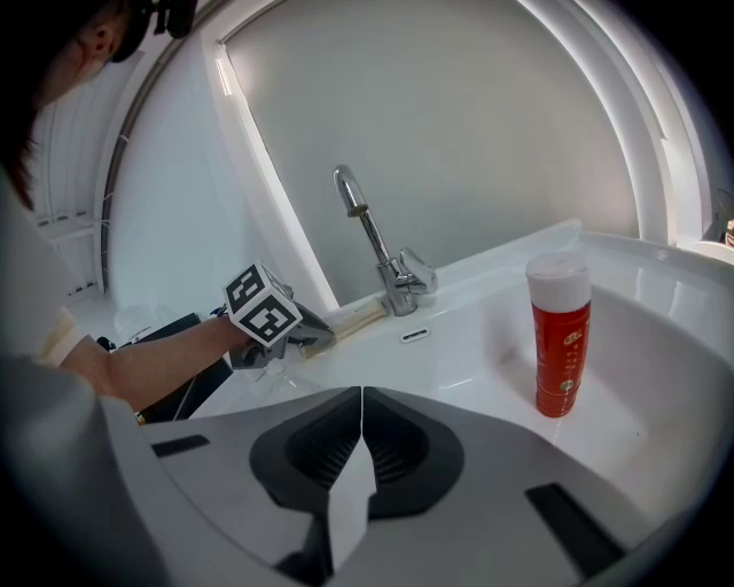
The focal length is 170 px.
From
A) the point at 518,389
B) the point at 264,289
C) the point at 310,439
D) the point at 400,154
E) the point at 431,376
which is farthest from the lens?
the point at 400,154

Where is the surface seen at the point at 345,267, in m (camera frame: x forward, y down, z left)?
(0.525, -0.090, 0.064)

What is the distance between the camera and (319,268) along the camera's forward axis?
54.1cm

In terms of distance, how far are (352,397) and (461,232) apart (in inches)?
19.57

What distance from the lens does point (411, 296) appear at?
0.32 metres

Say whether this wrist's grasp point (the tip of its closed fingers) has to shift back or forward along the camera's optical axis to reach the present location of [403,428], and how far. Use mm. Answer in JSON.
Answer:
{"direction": "back", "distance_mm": 36}

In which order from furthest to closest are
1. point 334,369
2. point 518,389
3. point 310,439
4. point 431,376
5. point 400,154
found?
point 400,154, point 334,369, point 431,376, point 518,389, point 310,439

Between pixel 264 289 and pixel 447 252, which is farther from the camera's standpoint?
pixel 447 252

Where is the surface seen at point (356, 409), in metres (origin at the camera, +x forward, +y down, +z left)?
(0.097, 0.070, 0.007)

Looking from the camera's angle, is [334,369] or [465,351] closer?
[465,351]

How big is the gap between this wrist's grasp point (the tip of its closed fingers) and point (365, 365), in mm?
226

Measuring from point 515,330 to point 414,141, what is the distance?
51.8 centimetres

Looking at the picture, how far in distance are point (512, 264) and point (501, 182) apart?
29.1 centimetres

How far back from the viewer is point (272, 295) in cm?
18.3

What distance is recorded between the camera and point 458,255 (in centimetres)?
45.4

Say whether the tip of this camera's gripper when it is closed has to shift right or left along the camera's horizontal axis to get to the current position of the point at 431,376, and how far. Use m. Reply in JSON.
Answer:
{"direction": "right", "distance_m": 0.126}

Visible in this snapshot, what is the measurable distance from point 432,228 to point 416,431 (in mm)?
482

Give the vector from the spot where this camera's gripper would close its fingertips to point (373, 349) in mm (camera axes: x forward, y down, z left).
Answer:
(204, 43, -19)

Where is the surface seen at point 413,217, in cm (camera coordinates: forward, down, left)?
(44.4, -22.0, -12.9)

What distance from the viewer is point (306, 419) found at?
6.8 centimetres

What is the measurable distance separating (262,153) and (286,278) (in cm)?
45.6

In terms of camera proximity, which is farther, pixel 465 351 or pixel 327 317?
pixel 327 317

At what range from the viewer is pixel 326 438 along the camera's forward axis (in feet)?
0.23

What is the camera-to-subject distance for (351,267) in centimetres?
52.2

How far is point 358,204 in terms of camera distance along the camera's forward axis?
0.16 m

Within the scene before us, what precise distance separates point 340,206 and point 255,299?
0.40m

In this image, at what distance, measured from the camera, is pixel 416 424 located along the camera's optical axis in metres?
0.06
